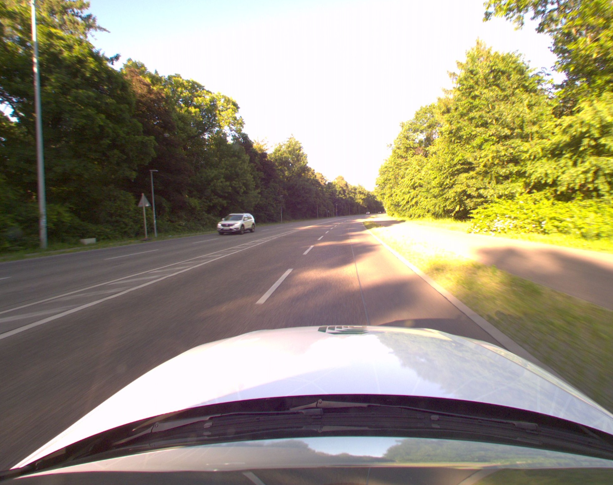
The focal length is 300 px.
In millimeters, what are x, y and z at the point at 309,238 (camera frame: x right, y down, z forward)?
(259, -270, 18045)

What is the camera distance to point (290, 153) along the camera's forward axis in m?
72.0

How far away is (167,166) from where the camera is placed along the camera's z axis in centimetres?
2973

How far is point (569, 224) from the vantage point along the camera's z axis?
1054 cm

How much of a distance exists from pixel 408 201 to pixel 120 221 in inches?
1306

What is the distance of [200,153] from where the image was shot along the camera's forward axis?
40.9 meters

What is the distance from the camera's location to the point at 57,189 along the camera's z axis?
76.2 feet

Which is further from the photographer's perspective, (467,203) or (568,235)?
(467,203)

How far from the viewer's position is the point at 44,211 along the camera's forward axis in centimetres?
1756

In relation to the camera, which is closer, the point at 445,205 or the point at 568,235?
the point at 568,235

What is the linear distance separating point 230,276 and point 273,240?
9.50 m

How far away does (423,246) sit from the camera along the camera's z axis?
38.4 feet

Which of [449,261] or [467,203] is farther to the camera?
[467,203]

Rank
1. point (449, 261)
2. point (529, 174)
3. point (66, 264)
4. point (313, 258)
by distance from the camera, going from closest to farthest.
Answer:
point (449, 261) → point (313, 258) → point (66, 264) → point (529, 174)

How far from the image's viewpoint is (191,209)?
32.4 m

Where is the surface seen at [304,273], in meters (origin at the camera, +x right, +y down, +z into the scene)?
(-0.01, 0.75, 7.65)

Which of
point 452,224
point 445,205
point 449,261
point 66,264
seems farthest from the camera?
point 445,205

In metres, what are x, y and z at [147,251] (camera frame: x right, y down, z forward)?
(-6.78, 0.33, 13.96)

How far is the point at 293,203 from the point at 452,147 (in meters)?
61.3

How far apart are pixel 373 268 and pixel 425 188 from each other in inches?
1186

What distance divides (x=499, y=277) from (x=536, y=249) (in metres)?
5.11

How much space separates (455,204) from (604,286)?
18.1 meters

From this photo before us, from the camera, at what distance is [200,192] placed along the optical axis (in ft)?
120
